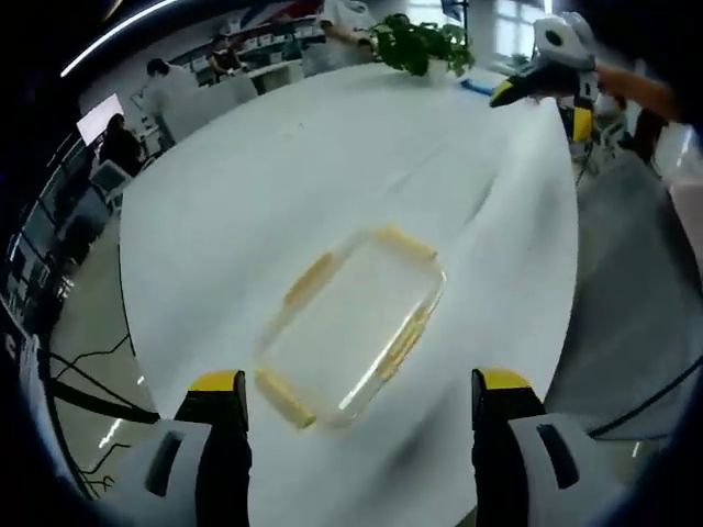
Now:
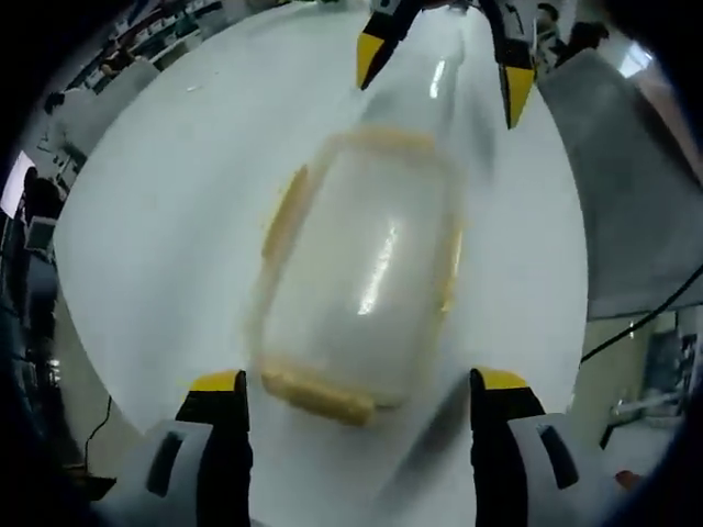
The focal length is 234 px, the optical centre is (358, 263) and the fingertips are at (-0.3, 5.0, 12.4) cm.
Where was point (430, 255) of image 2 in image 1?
[395, 339]
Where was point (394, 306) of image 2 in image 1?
[358, 366]
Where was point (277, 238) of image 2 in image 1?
[297, 295]
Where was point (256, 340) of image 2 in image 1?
[260, 353]
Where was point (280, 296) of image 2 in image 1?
[285, 334]
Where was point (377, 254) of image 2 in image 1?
[360, 331]
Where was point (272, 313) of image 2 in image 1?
[277, 341]
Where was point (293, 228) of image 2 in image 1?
[311, 292]
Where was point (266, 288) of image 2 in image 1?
[277, 325]
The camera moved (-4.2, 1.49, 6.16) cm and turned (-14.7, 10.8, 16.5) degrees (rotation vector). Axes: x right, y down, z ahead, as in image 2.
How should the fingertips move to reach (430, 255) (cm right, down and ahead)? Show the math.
Same point in image 1: (395, 339)
Lens distortion: small
Without the rotation = (395, 339) rotated by (14.7, -10.8, -16.5) degrees = (361, 270)
Disparity in x = 361 - 430 = -69 px
Pixels from centre = 361 - 358 = 3 px
Depth = (focal length * move right - pixels from centre * move ahead) / disparity = (234 * (-4.2) - 3 * 6.16) / (-69) = (-982.8 - 18.48) / (-69) = -1001.28 / (-69) = 14.5 cm
Right of the camera = (x - centre x) * depth / focal length = (430 - 358) * 14.5 / 234 = 4.5 cm
Down from the camera = (y - centre y) * depth / focal length = (255 - 263) * 14.5 / 234 = -0.5 cm
From the fingertips = (right, down, depth) - fingertips = (4.5, -0.5, 14.5) - (-0.3, 5.0, 12.4) = (4.8, -5.5, 2.1) cm
Is that point where the fingertips would close? no
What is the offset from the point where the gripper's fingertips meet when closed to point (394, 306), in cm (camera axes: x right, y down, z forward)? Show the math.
Same point in image 1: (358, 366)
Lens distortion: small
Without the rotation = (358, 366) rotated by (14.7, -10.8, -16.5) degrees = (335, 304)
Disparity in x = 335 - 394 = -59 px
Pixels from centre = 335 - 358 = -23 px
Depth = (focal length * move right - pixels from centre * move ahead) / disparity = (234 * (-4.2) - (-23) * 6.16) / (-59) = (-982.8 - (-141.68)) / (-59) = -841.12 / (-59) = 14.3 cm
Right of the camera = (x - centre x) * depth / focal length = (394 - 358) * 14.3 / 234 = 2.2 cm
Down from the camera = (y - centre y) * depth / focal length = (306 - 263) * 14.3 / 234 = 2.6 cm
From the fingertips = (right, down, depth) - fingertips = (2.2, 2.6, 14.3) - (-0.3, 5.0, 12.4) = (2.5, -2.4, 1.9) cm
Is that point where the fingertips would close? no
